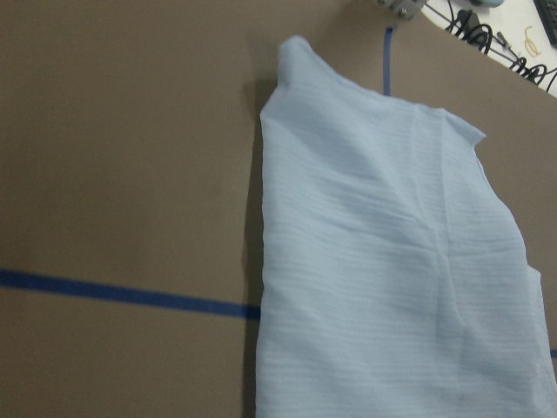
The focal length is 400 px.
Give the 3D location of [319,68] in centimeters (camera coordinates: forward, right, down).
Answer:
(39.5, 4.0, -13.9)

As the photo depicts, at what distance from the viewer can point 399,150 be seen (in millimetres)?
423

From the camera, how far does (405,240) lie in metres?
0.381

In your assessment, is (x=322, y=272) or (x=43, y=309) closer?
(x=43, y=309)

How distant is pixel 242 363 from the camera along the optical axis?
273 millimetres

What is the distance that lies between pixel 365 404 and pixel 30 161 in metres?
0.289

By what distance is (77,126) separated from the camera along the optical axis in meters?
0.277

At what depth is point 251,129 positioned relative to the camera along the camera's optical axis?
13.59 inches

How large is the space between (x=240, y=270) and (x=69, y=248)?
0.114 metres

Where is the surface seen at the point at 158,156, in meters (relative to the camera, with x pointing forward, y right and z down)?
(0.298, -0.088, -0.040)

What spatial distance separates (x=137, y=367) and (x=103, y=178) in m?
0.125

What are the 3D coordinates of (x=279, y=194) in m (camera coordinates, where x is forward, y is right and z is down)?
(0.332, 0.001, -0.014)

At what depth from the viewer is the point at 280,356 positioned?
284mm

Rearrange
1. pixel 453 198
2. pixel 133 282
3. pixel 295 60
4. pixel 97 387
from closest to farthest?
pixel 97 387
pixel 133 282
pixel 295 60
pixel 453 198

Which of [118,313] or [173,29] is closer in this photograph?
[118,313]

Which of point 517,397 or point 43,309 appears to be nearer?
point 43,309

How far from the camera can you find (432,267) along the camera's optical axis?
1.265 feet

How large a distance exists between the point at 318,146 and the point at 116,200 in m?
0.184

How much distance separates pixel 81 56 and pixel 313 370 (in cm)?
28.5

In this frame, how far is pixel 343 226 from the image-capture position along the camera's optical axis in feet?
1.154

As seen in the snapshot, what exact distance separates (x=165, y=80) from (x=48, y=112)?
9.1cm

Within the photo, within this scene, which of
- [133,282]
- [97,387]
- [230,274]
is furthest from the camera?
[230,274]

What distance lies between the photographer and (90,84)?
0.955 feet
